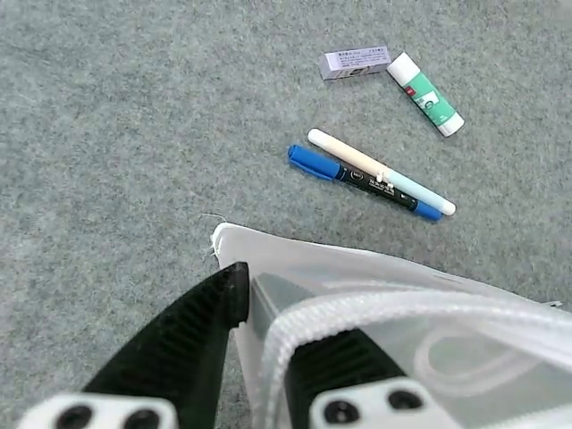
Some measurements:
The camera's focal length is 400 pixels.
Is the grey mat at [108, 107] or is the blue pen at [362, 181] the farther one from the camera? The blue pen is the farther one.
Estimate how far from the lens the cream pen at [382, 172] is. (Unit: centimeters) The camera is 29.8 cm from the cream pen at [382, 172].
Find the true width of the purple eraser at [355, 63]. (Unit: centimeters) Just about 1.9 cm.
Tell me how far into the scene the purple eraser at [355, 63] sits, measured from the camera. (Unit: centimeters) It's about 30.3 cm away.
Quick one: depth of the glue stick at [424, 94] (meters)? The camera is 0.314 m from the glue stick at [424, 94].
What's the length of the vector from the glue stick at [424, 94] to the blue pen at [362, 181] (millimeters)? Looks like 88 mm.
